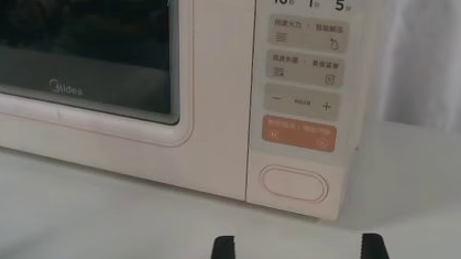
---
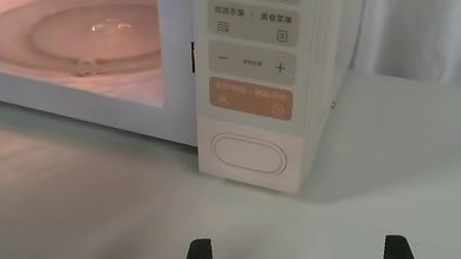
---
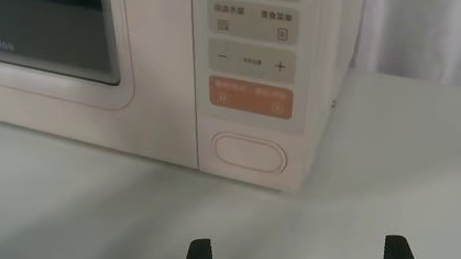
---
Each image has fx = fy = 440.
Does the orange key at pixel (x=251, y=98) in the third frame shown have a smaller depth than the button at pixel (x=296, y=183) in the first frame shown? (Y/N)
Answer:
Y
